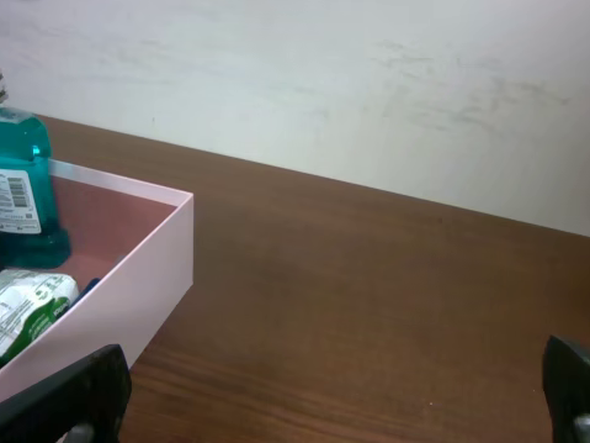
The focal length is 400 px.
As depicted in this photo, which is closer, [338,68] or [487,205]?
[338,68]

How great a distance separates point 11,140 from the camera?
0.971 feet

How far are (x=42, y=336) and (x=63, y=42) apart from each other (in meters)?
0.58

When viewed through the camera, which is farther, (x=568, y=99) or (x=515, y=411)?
(x=568, y=99)

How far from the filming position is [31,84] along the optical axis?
656mm

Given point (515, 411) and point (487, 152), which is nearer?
point (515, 411)

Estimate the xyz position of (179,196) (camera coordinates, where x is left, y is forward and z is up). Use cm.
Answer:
(9.2, 32.5, 2.0)

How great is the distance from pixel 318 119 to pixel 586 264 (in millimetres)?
419

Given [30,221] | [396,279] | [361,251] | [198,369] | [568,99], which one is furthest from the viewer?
[568,99]

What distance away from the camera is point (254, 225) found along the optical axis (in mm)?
474

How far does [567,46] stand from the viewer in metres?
0.47

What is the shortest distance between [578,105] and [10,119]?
617 millimetres

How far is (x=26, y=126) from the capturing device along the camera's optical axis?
0.30 meters

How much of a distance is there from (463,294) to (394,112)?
0.904 feet

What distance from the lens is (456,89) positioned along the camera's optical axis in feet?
1.72

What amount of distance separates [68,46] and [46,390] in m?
0.68

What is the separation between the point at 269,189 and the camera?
1.833 ft

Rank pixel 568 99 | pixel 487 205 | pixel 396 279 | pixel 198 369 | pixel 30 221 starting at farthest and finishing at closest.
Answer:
pixel 487 205 > pixel 568 99 > pixel 396 279 > pixel 30 221 > pixel 198 369

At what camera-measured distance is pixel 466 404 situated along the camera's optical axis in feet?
0.97

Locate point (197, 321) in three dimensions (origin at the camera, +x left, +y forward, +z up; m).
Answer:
(0.079, 0.332, -0.081)

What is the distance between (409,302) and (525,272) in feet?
0.61

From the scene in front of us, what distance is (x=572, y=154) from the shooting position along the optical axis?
0.53 m

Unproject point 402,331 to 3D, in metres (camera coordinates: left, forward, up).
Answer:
(-0.096, 0.353, -0.098)
